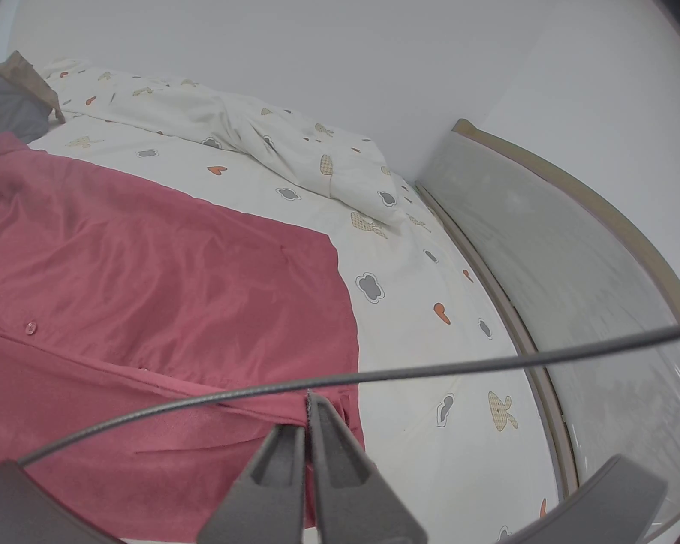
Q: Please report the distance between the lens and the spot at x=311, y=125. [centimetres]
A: The spot at x=311, y=125 sits about 76.7 cm away.
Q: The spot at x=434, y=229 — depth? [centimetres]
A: It's about 68.3 cm away.
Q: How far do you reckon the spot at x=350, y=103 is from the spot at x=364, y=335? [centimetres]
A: Roughly 97.2 cm in a straight line.
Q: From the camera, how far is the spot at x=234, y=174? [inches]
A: Estimated at 14.1 in.
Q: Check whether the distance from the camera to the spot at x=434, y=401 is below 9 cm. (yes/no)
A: No
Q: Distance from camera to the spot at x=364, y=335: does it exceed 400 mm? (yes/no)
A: No
